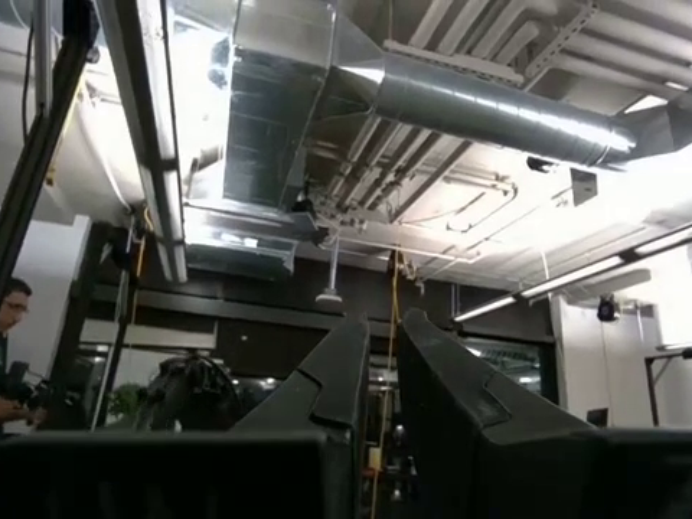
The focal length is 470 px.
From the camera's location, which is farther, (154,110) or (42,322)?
(42,322)

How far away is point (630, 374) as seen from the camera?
15.628 ft

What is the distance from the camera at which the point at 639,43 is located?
2.280 metres

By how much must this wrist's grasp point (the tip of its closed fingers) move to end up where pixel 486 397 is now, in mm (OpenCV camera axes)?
(9, 1, -44)

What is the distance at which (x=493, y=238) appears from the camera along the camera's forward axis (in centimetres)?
424.0

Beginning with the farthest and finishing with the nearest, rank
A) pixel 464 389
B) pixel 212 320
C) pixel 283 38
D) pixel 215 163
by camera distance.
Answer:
pixel 212 320, pixel 215 163, pixel 283 38, pixel 464 389

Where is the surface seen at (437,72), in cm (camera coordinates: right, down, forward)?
(44.2, -90.0, 223.9)

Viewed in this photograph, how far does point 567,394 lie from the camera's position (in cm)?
479.0

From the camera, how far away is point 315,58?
2178mm

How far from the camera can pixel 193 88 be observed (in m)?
2.684

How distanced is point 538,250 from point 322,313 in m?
2.268

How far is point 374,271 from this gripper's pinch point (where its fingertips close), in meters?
5.151

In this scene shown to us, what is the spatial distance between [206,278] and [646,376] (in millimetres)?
4607

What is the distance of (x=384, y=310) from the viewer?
5.140 meters

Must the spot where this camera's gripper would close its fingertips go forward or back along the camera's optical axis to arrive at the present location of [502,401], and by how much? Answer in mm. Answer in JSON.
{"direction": "back", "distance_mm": 45}

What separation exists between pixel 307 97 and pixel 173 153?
886 millimetres

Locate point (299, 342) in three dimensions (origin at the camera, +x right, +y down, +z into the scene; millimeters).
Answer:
(-496, 879, 4967)

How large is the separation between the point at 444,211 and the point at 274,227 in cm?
146.8

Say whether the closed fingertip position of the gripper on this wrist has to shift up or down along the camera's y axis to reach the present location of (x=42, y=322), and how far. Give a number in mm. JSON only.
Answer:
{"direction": "down", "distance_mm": 503}

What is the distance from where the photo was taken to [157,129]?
8.071 feet

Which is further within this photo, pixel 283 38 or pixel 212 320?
pixel 212 320

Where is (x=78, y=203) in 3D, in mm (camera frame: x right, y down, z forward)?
(-2382, -495, 4137)

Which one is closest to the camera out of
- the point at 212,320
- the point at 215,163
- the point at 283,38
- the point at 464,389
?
the point at 464,389

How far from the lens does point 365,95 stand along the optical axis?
7.590ft

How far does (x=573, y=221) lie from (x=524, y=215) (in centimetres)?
38.7

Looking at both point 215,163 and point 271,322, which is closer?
point 215,163

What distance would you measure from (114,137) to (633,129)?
339.2 centimetres
